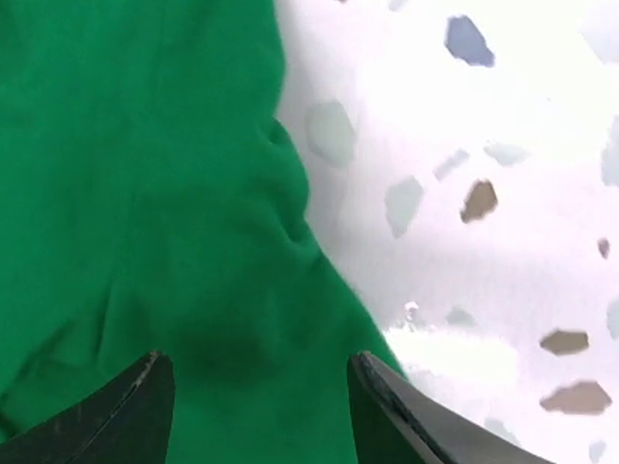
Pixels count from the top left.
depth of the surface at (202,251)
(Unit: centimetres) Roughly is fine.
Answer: That's 16 centimetres.
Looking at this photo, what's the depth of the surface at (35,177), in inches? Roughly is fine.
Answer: Maybe 6 inches.
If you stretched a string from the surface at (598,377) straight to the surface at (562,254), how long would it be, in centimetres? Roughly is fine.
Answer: The distance is about 4 centimetres.
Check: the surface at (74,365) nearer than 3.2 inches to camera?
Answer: no
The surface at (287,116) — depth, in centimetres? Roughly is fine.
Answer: The camera is 17 centimetres from the surface at (287,116).
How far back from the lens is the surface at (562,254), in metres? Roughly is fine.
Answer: That's 0.18 metres.
